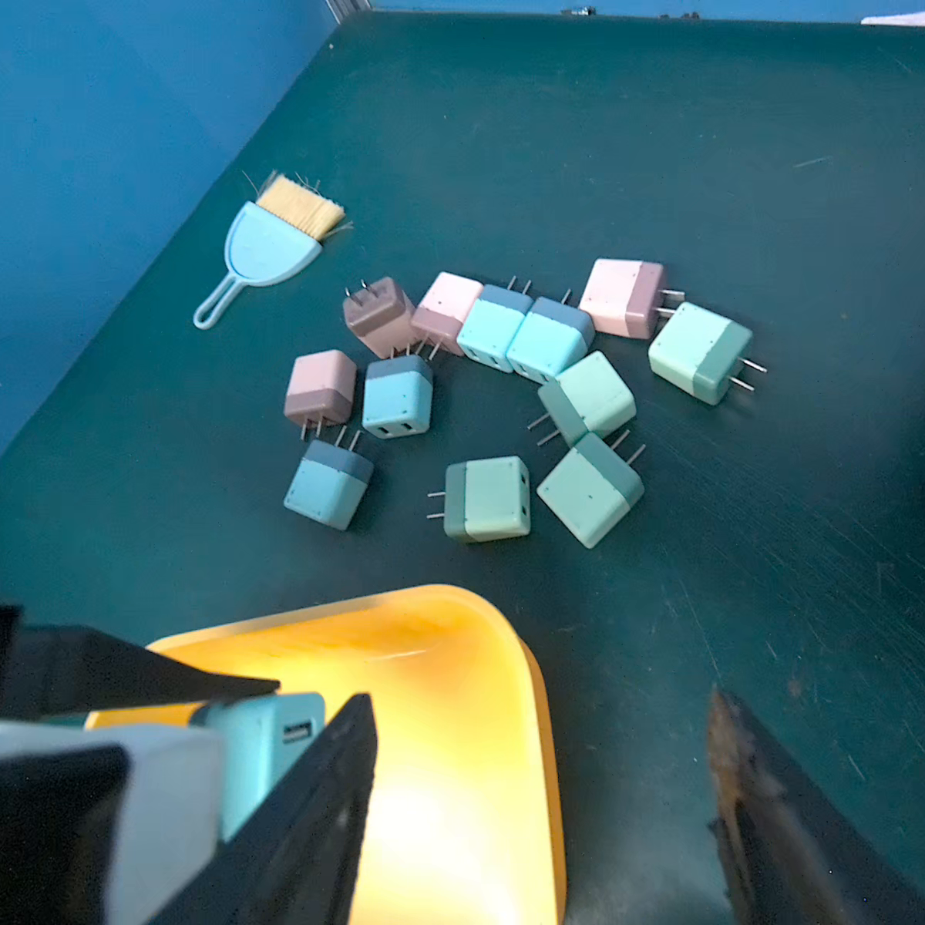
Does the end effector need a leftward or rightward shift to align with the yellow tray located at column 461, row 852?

left

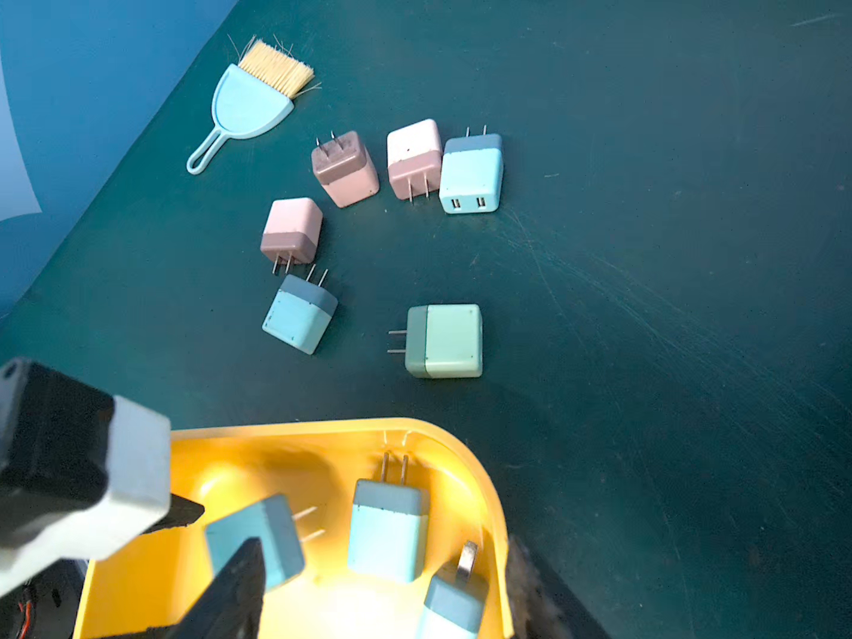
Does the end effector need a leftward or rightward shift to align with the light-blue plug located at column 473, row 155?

right

